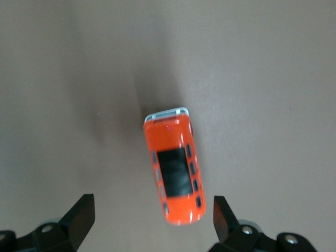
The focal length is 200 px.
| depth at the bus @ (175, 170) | 19.1 cm |
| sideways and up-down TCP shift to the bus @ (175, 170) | Right: 1.6 cm; up: 1.5 cm |
